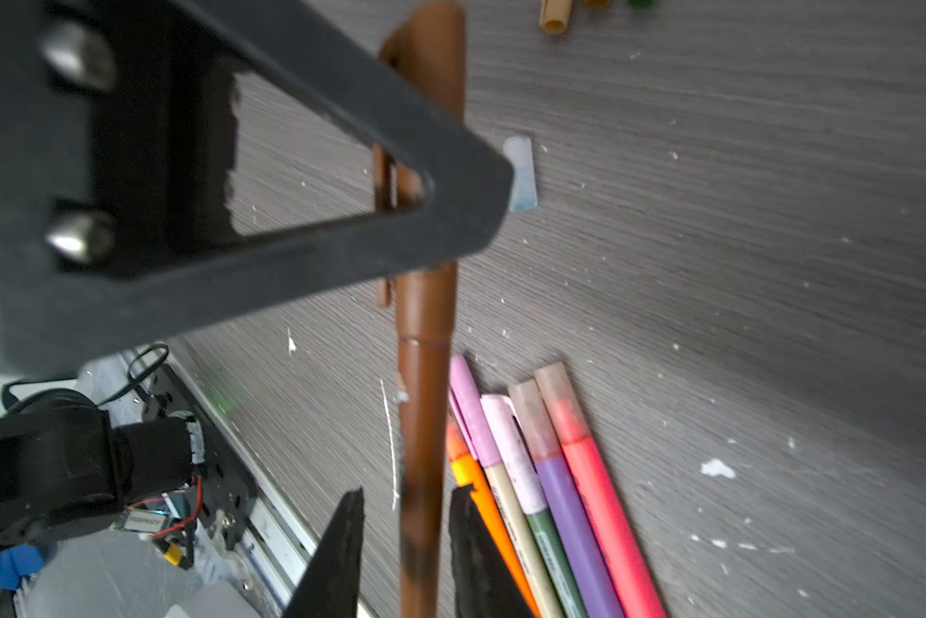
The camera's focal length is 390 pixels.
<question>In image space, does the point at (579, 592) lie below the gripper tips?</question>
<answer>Yes.</answer>
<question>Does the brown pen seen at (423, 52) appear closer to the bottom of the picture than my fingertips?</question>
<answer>No.</answer>
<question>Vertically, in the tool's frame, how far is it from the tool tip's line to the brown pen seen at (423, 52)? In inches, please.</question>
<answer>Around 3.6 inches up, I think.</answer>
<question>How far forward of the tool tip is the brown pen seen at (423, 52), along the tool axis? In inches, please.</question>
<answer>Approximately 0.5 inches.</answer>
